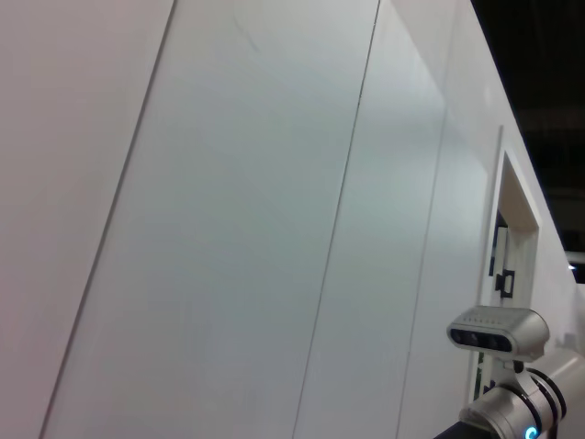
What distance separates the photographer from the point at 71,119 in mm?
447

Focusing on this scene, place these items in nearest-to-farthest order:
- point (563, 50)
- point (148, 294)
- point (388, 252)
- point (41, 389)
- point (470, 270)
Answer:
1. point (41, 389)
2. point (148, 294)
3. point (388, 252)
4. point (470, 270)
5. point (563, 50)

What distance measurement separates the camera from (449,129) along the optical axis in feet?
4.224

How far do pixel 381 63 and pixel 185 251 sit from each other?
21.72 inches

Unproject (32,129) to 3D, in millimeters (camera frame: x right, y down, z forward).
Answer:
(-194, -67, 421)

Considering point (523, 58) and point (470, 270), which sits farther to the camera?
point (523, 58)

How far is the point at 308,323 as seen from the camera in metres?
0.770

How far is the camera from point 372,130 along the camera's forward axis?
92.8 centimetres

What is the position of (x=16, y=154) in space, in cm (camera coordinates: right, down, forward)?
(-20.2, -4.7, 41.1)

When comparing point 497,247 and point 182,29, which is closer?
point 182,29

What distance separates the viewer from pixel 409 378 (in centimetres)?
111.5

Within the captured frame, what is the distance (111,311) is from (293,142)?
1.106 ft

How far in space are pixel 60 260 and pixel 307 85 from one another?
0.423 m

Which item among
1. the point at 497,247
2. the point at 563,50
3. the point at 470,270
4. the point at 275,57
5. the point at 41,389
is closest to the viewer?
the point at 41,389

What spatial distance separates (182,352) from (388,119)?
0.591 meters

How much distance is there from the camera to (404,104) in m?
1.046

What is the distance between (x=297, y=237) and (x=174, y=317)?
23.5cm

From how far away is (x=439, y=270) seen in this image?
1.259 meters

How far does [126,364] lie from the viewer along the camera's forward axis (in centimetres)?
50.3

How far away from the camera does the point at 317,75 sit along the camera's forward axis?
2.523 ft

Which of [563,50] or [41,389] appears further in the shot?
[563,50]

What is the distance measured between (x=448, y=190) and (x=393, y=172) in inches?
13.38

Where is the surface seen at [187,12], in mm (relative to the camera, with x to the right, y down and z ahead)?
(-103, -204, 554)
